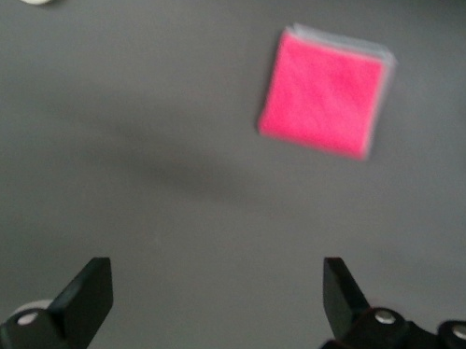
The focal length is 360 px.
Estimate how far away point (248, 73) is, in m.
0.41
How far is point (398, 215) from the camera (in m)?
0.43
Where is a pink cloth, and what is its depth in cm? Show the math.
Location: (326, 91)
Edges: (272, 77), (378, 105)
Apparent size = √((378 - 272)² + (105 - 77)²) = 110 px
True size ≈ 11.9 cm
Depth = focal length × true size / apparent size = 360 × 11.9 / 110 = 38.9 cm
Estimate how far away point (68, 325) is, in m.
0.12
